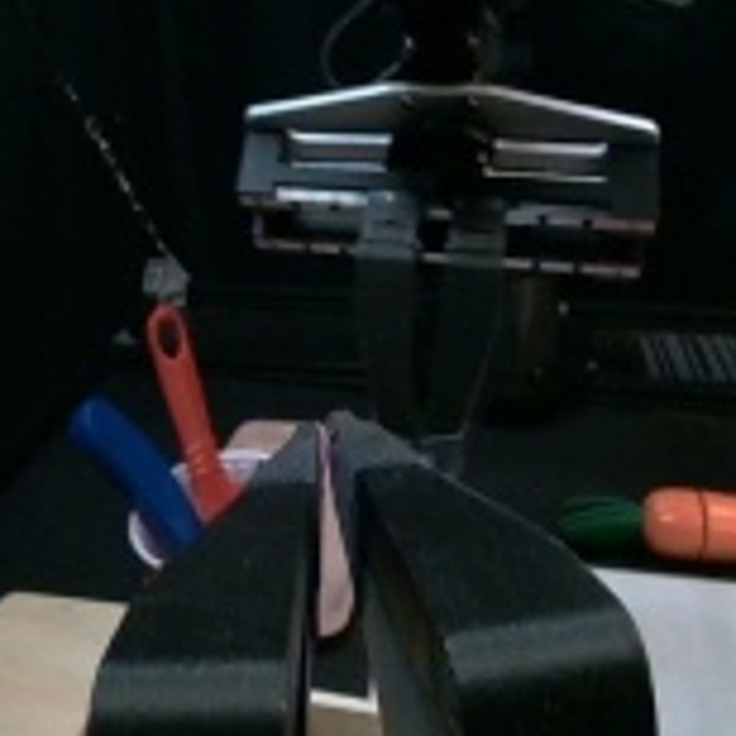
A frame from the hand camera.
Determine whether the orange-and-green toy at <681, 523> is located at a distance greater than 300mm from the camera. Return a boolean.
true
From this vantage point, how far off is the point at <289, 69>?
roughly 957mm
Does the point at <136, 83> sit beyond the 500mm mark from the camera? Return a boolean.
true
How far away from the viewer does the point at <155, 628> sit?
roughly 78mm
